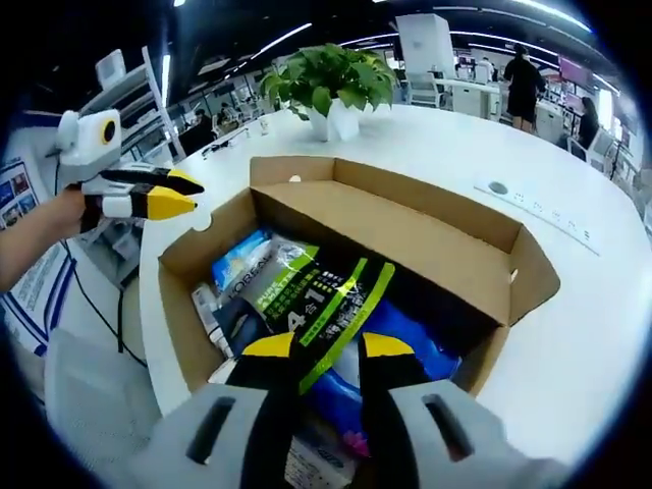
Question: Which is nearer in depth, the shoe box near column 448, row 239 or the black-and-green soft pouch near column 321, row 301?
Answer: the black-and-green soft pouch

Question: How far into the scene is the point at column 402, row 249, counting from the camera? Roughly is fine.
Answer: approximately 0.14 m

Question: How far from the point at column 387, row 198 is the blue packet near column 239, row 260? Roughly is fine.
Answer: approximately 0.21 m

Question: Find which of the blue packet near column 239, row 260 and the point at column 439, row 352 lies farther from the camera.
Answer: the blue packet near column 239, row 260

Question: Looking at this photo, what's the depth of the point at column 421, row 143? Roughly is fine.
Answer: approximately 0.46 m

